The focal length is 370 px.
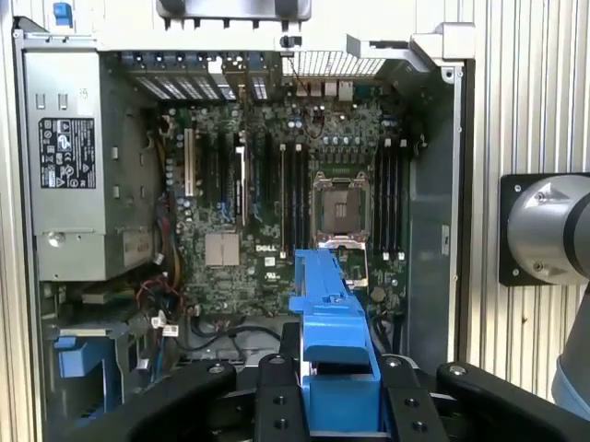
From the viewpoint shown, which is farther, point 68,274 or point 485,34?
point 485,34

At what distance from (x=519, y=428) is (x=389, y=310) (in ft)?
1.40

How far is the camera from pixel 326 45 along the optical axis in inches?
13.01

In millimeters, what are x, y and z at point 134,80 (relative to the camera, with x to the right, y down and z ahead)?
(-172, -156, 389)

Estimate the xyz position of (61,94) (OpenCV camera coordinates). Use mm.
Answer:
(-213, -120, 329)

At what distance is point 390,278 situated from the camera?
49.9 cm

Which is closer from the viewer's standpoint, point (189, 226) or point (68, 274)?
point (68, 274)

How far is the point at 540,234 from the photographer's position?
469mm

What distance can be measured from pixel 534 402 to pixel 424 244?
360 mm

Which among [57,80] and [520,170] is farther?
[520,170]

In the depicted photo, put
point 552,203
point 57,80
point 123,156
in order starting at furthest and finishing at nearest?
point 552,203
point 123,156
point 57,80

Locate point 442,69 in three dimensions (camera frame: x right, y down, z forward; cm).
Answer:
(13.7, -14.6, 33.7)

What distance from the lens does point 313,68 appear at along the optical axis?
15.37 inches

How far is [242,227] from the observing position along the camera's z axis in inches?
19.29

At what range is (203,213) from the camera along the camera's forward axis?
48.7cm

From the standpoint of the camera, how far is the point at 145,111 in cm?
42.9

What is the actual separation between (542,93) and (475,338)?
366mm

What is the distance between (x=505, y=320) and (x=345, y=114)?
381mm

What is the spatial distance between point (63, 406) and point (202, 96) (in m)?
0.38

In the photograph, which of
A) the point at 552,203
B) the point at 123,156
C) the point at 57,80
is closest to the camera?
the point at 57,80

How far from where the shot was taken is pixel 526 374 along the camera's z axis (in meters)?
0.54

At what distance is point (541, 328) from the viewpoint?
1.766 ft

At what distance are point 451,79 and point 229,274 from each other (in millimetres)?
348
